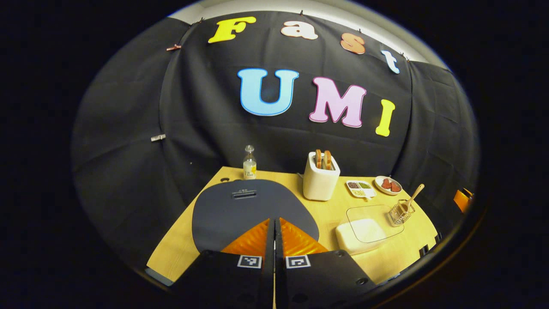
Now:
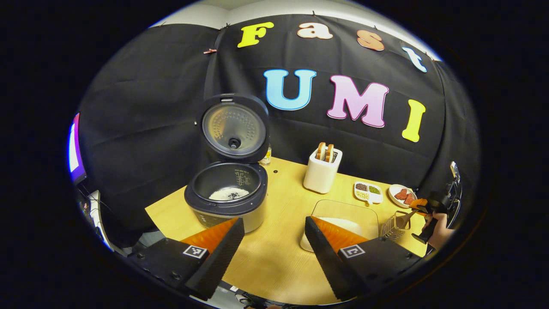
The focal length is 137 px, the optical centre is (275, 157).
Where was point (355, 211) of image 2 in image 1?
[362, 209]
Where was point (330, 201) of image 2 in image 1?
[338, 206]
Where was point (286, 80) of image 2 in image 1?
[264, 81]
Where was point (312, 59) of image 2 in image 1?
[295, 58]
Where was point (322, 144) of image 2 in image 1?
[319, 152]
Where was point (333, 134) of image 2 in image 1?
[314, 137]
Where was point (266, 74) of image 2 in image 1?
[240, 73]
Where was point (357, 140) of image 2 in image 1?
[337, 141]
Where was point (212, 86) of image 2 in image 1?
[171, 89]
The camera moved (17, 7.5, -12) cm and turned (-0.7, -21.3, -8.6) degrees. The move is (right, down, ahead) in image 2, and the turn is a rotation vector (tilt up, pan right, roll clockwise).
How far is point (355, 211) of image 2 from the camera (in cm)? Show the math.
Same point in image 1: (362, 209)
Lens distortion: too large to triangulate
Estimated depth ≈ 43.6 cm
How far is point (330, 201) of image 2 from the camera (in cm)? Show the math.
Same point in image 1: (338, 206)
Lens distortion: too large to triangulate
Estimated depth ≈ 50.6 cm
